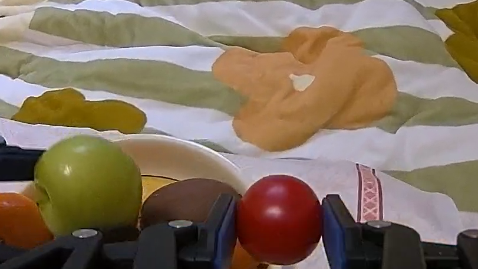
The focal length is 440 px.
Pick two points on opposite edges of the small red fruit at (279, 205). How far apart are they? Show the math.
True span ≈ 2.9 cm
Opposite edges: (279, 174), (279, 264)
Span in pixels = 264 - 174 = 90 px
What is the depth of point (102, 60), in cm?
71.7
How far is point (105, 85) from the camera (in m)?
0.678
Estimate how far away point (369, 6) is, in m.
0.739
